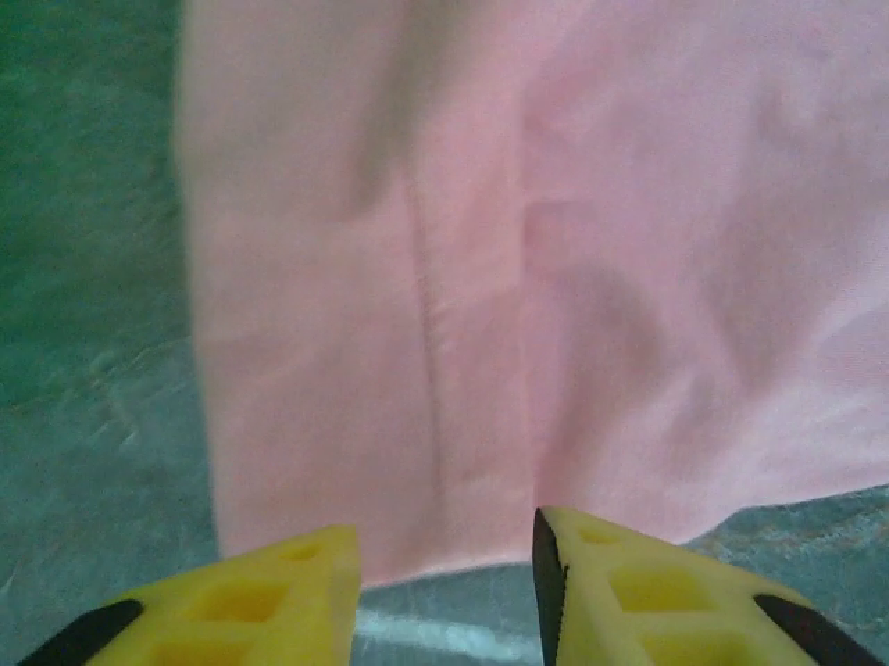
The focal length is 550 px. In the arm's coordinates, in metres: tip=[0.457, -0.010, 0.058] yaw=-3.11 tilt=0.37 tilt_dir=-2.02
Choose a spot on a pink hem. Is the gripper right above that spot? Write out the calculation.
Pink hem: pixel (459, 416)
Going straight down, the gripper lands at: (416, 454)
Gap right in the image ≈ 0.011 m
Gap up in the image ≈ 0.009 m
Image right, in the arm's axes = (cos(yaw), sin(yaw)) = (cos(-3.11), sin(-3.11)) = (-1.000, -0.032)
Image up, in the arm's axes = (-sin(yaw), cos(yaw)) = (0.032, -1.000)
Move = gap right × image right + gap up × image up = 0.011 × (-1.000, -0.032) + 0.009 × (0.032, -1.000) = (-0.011, -0.009) m
Target = tip + move = (0.457, -0.010) + (-0.011, -0.009) = (0.446, -0.019) m
Distance to move = √((-0.011)² + (-0.009)²) = 0.014 m
Lined up (within 0.02 m)? 0.014 < 0.02, so yes
